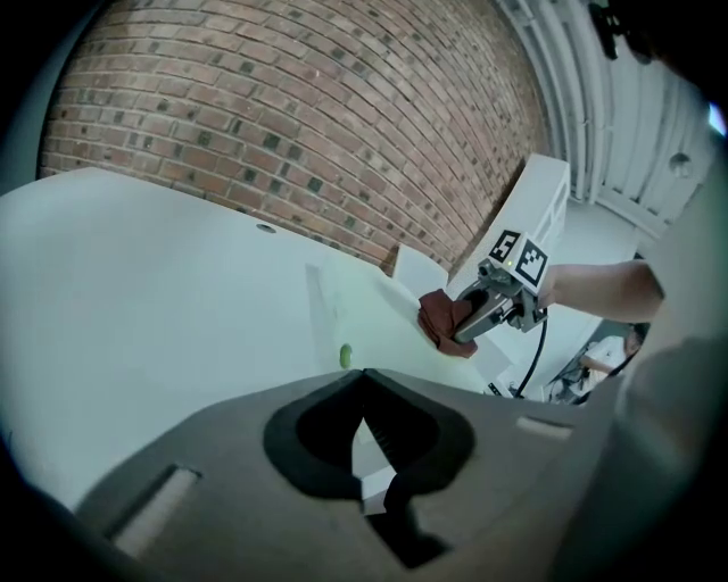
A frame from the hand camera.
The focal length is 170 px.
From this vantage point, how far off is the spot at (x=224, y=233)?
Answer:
about 30.2 centimeters
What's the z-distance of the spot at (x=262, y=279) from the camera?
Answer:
about 26.0 centimeters
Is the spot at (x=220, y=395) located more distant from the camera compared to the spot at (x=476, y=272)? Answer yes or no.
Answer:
no
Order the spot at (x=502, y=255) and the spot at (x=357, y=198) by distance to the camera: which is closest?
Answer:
the spot at (x=502, y=255)
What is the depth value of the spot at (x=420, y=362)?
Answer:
about 21.5 centimeters
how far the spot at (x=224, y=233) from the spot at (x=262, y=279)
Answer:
about 17.0 centimeters
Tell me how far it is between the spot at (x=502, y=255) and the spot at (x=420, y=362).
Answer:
about 20.1 centimeters
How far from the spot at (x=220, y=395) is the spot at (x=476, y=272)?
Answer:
about 115.1 centimeters
